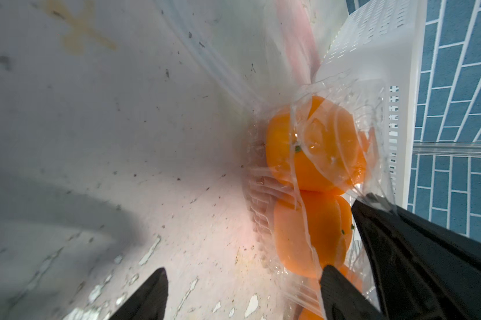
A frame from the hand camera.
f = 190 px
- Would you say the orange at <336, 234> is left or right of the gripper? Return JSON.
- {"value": "right"}
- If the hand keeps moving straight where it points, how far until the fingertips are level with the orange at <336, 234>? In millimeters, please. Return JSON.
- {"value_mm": 39}
